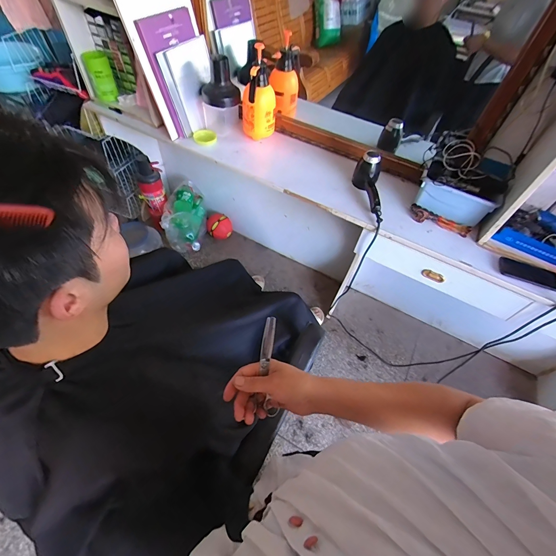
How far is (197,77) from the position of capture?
1137mm

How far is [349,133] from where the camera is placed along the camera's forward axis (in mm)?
1522

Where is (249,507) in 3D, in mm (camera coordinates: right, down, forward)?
(-35, 290, 365)

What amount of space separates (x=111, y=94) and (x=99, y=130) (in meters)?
0.247

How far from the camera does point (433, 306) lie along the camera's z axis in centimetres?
149.5

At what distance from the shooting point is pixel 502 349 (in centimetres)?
141.2

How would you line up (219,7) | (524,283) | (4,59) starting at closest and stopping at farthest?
(524,283)
(219,7)
(4,59)

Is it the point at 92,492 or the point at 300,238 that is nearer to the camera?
the point at 92,492

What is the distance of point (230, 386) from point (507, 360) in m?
1.663

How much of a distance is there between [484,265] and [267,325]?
31.69 inches

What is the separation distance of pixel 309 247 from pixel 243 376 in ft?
4.219

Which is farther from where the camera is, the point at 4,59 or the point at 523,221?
the point at 4,59

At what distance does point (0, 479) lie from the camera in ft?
1.333

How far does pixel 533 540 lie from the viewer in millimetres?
159

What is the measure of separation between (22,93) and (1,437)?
5.637ft

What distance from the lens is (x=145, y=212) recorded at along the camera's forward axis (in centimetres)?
182.7

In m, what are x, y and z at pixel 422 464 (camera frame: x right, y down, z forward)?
(0.116, 0.150, 0.232)

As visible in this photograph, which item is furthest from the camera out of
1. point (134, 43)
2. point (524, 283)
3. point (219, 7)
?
point (219, 7)

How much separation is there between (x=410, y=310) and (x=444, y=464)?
1.500m

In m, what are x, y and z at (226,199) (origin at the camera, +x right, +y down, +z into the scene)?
(-0.309, -0.472, 1.739)

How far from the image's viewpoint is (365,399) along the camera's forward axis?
37.7cm

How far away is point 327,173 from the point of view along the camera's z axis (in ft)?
3.667

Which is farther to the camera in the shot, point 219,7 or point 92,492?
point 219,7
